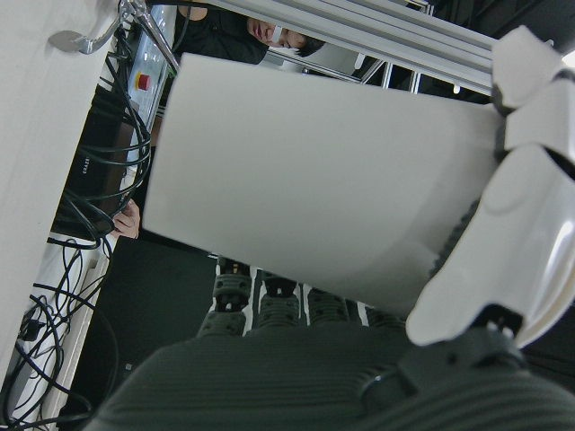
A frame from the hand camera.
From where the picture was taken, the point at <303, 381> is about 3.3 in away.
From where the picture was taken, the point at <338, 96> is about 4.2 in away.
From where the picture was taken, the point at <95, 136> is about 22.7 in away.
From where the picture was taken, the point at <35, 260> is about 16.1 in away.
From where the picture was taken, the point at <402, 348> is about 3.7 in away.
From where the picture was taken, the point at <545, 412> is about 2.6 in away.
